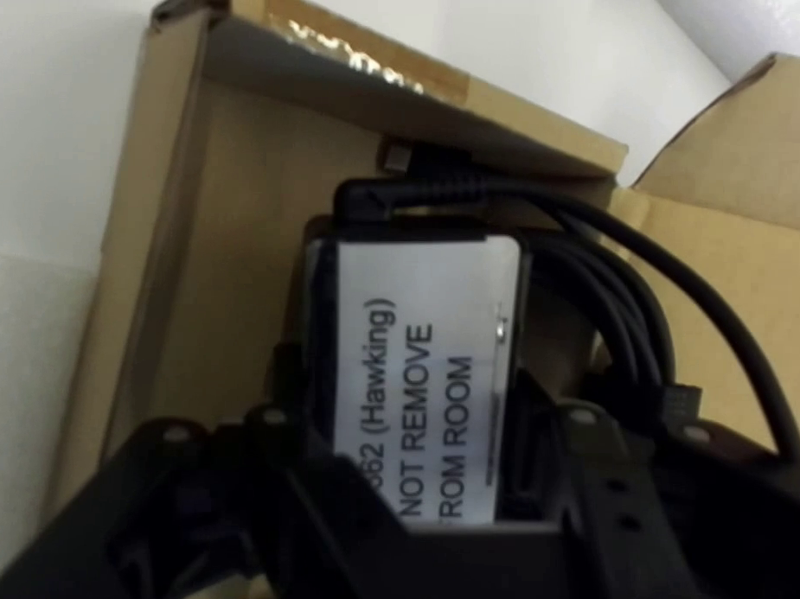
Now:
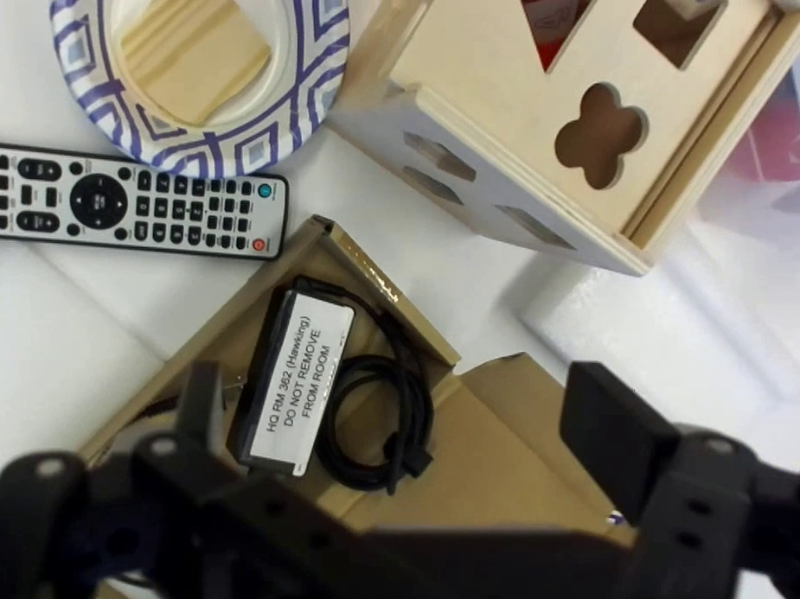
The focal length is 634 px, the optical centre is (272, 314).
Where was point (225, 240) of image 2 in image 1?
out of view
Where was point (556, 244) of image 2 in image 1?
out of view
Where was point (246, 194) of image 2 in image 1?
out of view
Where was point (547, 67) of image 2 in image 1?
out of view
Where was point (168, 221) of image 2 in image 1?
out of view
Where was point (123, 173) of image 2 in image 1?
out of view
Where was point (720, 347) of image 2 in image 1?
out of view
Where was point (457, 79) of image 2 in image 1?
out of view
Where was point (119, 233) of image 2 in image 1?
out of view
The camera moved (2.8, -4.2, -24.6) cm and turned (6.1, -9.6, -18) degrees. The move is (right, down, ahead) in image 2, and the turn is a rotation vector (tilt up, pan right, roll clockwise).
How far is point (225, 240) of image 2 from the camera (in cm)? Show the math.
Match in image 1: out of view, so can't triangulate
Depth by eye ≈ 37.8 cm
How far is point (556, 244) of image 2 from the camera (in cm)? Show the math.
Match in image 1: out of view, so can't triangulate
Depth by eye ≈ 33.8 cm
